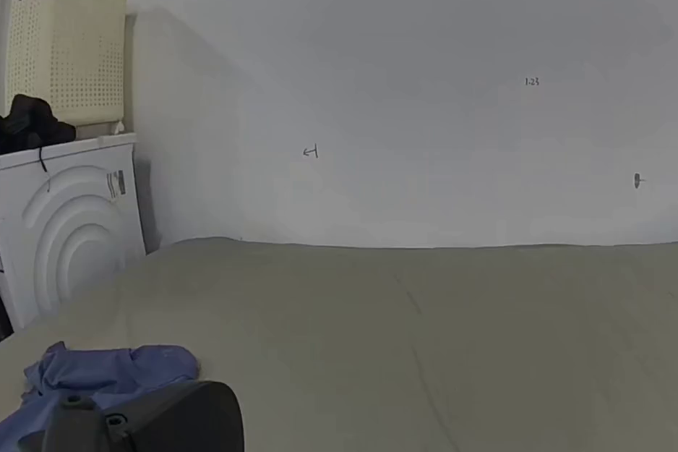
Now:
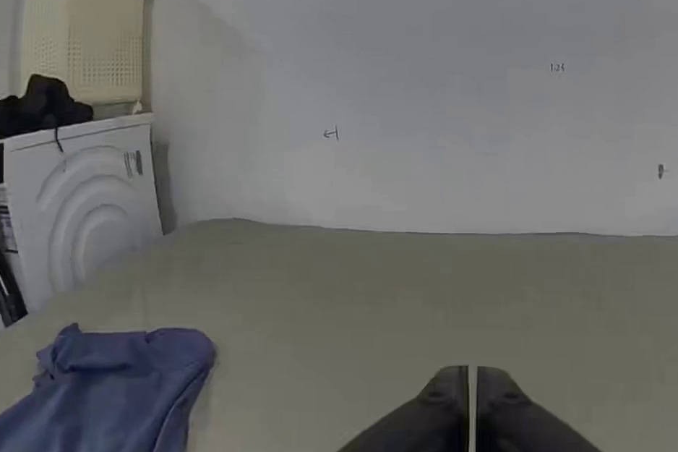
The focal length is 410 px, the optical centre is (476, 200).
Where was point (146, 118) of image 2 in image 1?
[128, 138]
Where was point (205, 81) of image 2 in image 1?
[186, 100]
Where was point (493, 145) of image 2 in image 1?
[470, 159]
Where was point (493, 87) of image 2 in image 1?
[469, 103]
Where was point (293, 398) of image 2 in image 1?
[276, 411]
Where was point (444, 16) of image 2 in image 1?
[419, 33]
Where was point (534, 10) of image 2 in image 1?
[508, 26]
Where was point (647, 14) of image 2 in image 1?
[619, 27]
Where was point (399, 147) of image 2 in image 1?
[377, 163]
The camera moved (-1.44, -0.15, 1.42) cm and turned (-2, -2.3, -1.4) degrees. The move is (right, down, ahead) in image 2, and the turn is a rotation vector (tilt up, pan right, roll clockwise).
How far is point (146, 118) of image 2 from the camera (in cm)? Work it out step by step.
Same point in image 1: (128, 138)
Lens distortion: too large to triangulate
Estimated depth ≈ 97.0 cm
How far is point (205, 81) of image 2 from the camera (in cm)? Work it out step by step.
Same point in image 1: (186, 100)
Lens distortion: too large to triangulate
Estimated depth ≈ 109.0 cm
